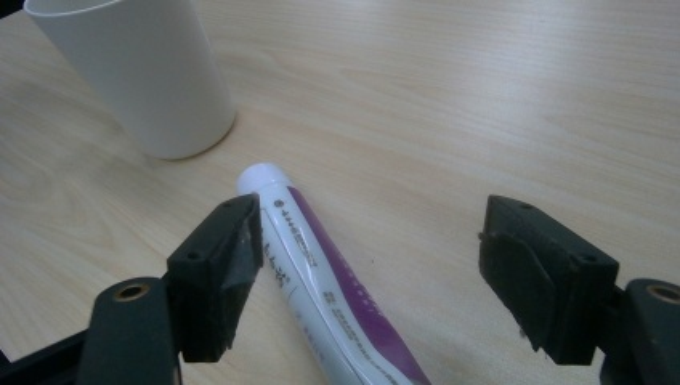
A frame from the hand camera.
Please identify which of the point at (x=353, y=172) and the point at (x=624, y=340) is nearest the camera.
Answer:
the point at (x=624, y=340)
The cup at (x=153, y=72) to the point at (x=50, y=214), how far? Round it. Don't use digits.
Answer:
eleven centimetres
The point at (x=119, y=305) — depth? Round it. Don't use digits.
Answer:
six centimetres
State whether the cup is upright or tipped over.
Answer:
Upright.
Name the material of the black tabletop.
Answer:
The tabletop isn't black; it's light wood-grain.
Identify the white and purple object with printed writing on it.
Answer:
A tube, like toothpaste.
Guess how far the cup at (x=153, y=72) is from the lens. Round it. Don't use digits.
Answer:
eighteen centimetres
